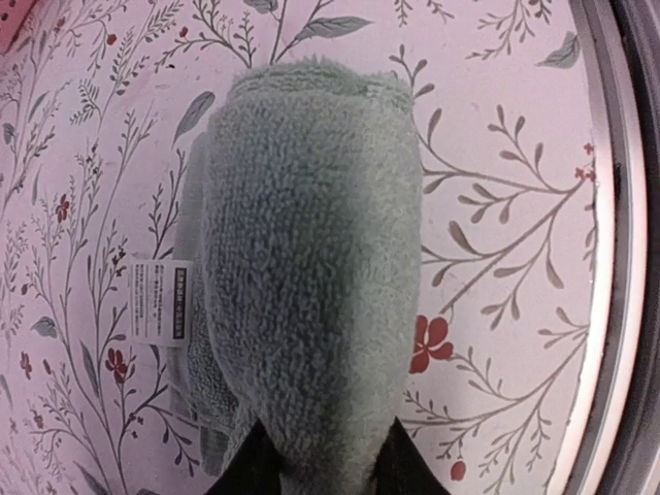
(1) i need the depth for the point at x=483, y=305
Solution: 102 millimetres.
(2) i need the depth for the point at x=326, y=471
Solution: 66 millimetres.
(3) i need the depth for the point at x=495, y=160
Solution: 104 millimetres.
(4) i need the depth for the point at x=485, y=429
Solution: 97 millimetres.
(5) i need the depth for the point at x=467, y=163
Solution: 106 millimetres.
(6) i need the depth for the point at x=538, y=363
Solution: 95 millimetres.
